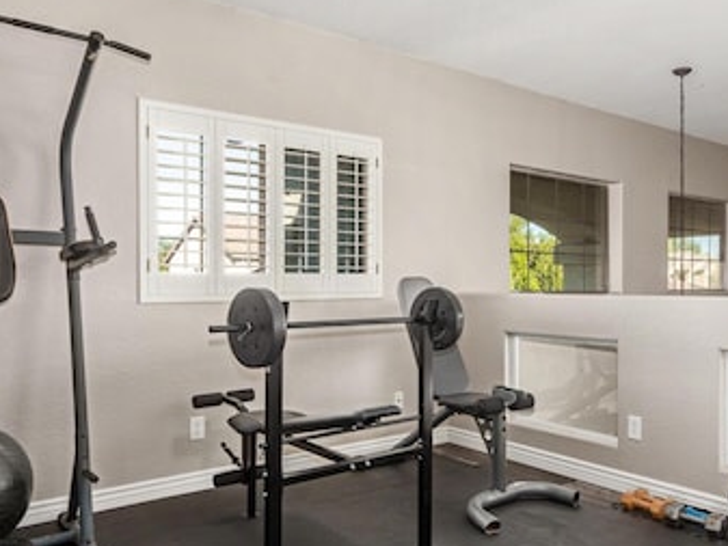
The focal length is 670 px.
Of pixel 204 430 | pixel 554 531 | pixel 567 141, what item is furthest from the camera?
pixel 567 141

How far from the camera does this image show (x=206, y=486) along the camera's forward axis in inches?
155

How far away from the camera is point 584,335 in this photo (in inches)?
158

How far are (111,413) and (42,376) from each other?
1.26 feet

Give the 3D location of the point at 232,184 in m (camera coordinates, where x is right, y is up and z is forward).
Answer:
(-0.75, 0.52, 4.06)

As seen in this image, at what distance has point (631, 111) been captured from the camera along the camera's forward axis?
5904mm

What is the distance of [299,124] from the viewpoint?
170 inches

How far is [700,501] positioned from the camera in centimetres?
328

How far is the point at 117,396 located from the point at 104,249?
109cm

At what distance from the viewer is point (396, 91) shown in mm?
4734

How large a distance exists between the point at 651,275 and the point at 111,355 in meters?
4.92

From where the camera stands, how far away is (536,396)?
175 inches

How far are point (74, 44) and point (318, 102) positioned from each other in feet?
4.57

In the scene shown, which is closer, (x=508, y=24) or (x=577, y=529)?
(x=577, y=529)

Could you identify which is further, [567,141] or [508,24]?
[567,141]

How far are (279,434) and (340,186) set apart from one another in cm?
222

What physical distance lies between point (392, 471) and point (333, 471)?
159 cm

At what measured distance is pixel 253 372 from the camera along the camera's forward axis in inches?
163

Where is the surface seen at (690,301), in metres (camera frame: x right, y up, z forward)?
(1.79, -0.15, 3.45)

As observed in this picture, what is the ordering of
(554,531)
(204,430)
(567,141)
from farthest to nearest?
1. (567,141)
2. (204,430)
3. (554,531)

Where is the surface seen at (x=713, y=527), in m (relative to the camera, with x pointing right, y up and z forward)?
(1.66, -1.21, 2.94)

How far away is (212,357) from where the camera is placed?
398cm

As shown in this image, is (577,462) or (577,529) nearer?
(577,529)
